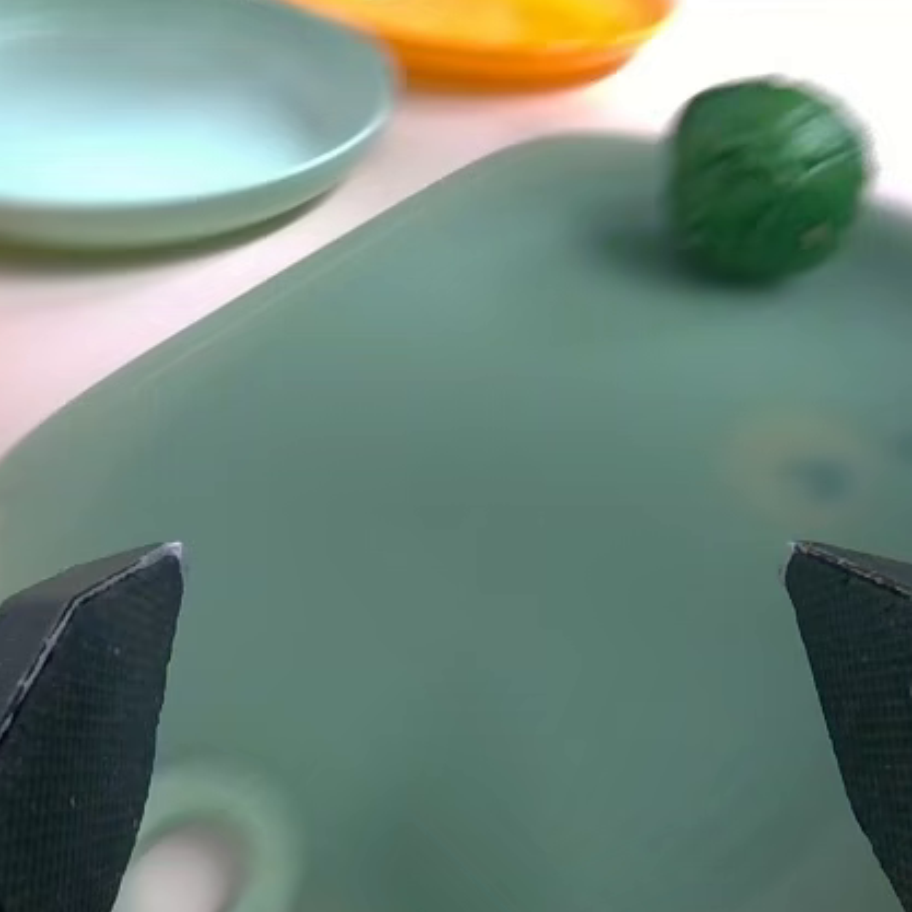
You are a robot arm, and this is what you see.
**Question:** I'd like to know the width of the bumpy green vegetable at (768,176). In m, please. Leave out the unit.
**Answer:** 0.056

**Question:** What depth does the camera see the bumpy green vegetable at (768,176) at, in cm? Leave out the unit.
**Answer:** 23.3

